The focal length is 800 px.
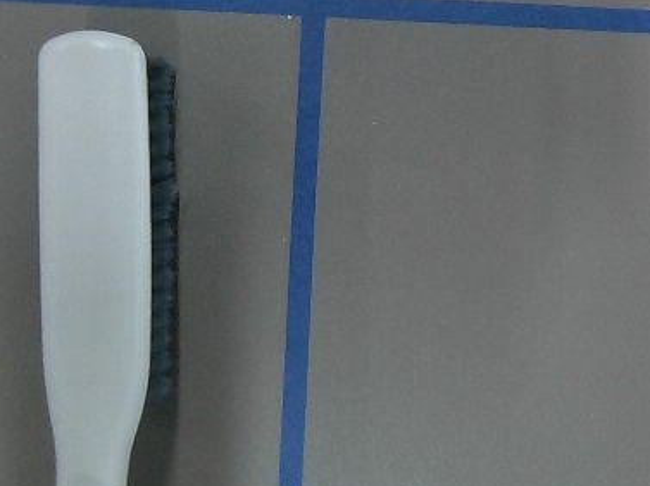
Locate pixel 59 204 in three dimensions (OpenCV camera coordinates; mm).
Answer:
(-94, -14, 293)

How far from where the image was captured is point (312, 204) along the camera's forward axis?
1.113 feet

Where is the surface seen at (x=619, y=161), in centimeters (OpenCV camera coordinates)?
(12.6, -3.5, 33.2)

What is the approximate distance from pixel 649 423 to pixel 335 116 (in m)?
0.188

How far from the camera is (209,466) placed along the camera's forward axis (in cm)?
34.3

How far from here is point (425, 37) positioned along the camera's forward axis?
1.101ft

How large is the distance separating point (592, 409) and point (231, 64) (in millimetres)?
212

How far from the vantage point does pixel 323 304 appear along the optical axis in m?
0.339

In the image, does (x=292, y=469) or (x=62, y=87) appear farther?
(x=292, y=469)

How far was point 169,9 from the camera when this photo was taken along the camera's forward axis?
342mm

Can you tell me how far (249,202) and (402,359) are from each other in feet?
0.305

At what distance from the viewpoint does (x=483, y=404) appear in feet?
1.104

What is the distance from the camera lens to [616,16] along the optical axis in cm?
33.1

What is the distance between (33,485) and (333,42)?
0.226 metres

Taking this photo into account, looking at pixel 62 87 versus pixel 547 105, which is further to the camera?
pixel 547 105

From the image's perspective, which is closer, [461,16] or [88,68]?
[88,68]

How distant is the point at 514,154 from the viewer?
334 mm

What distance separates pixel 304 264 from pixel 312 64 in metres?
0.085

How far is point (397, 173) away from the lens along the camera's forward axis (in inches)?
13.26

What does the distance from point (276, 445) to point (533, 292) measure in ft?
0.417

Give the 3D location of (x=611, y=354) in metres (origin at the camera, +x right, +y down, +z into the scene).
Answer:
(0.122, 0.048, 0.333)
